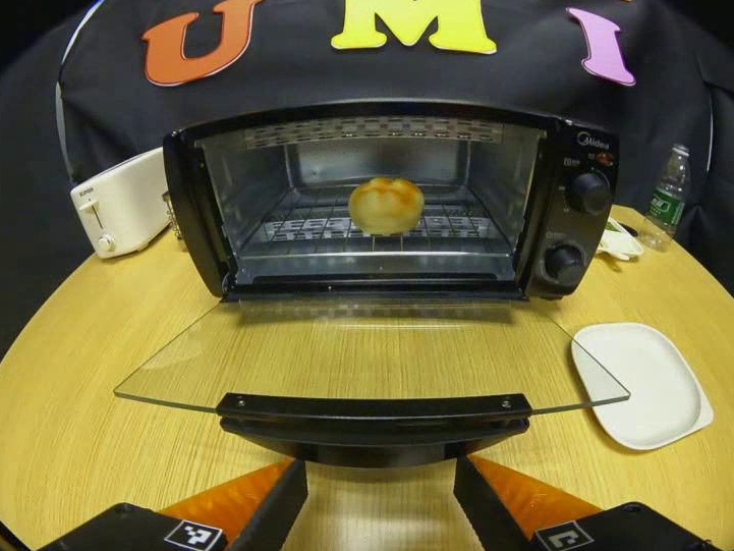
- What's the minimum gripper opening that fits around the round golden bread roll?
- 6.3 centimeters
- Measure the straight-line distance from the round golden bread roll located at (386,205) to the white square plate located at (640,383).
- 26.3 centimeters
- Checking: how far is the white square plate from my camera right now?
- 19.5 centimeters
